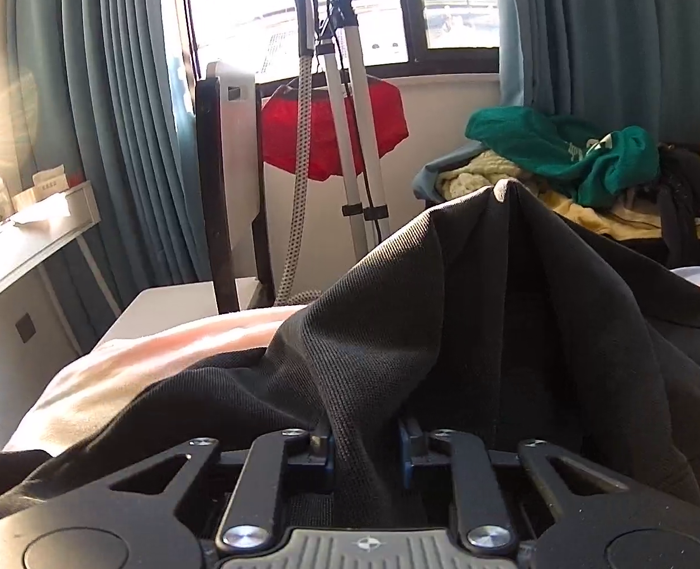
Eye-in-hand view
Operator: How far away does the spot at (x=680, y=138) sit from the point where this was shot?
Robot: 1.167 m
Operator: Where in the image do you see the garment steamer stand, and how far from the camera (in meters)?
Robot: (x=331, y=93), 0.910 m
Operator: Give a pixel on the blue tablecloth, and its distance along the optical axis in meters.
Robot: No blue tablecloth visible
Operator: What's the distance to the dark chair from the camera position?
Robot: 0.694 m
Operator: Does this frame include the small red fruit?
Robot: No
